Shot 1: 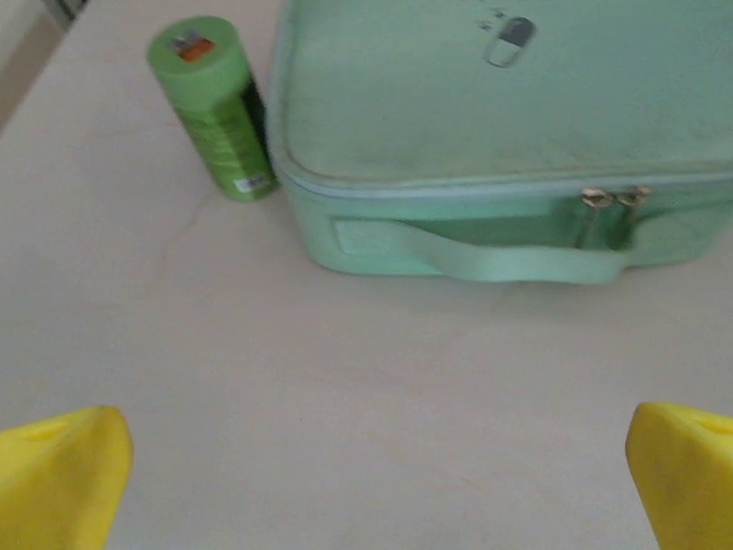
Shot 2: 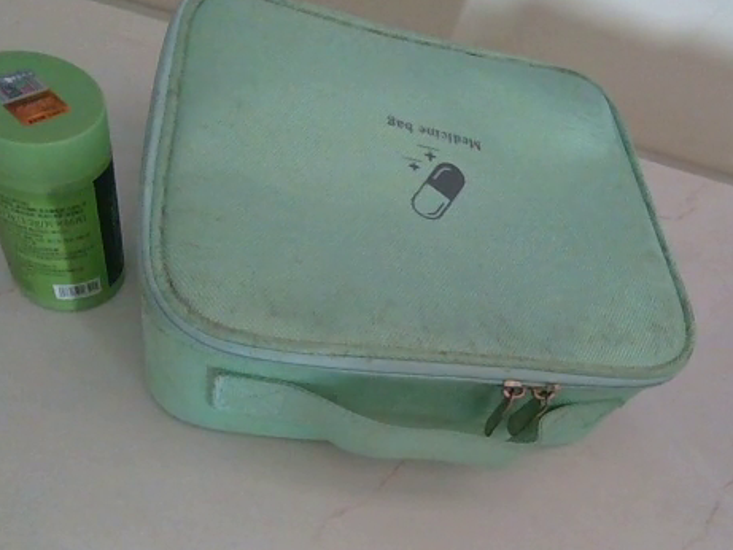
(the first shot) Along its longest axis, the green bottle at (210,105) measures 11.3 cm.
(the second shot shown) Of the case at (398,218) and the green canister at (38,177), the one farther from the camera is the case.
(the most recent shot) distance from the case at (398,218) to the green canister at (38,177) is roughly 14.0 cm
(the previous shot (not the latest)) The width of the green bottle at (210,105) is 4.5 cm.
